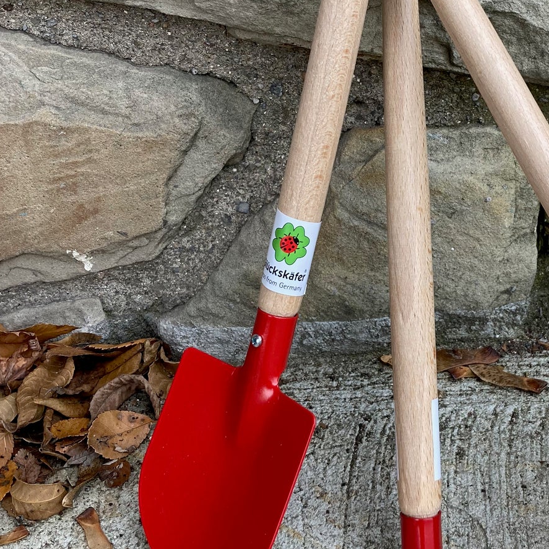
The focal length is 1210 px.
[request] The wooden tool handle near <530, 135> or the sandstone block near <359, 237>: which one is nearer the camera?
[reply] The wooden tool handle
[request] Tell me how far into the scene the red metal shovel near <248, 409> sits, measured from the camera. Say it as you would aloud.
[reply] Fifty-five centimetres
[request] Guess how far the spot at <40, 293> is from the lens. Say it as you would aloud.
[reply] Sixty-three centimetres
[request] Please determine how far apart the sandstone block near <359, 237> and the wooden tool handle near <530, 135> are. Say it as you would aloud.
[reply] Fifteen centimetres
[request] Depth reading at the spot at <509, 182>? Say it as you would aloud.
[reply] Sixty centimetres
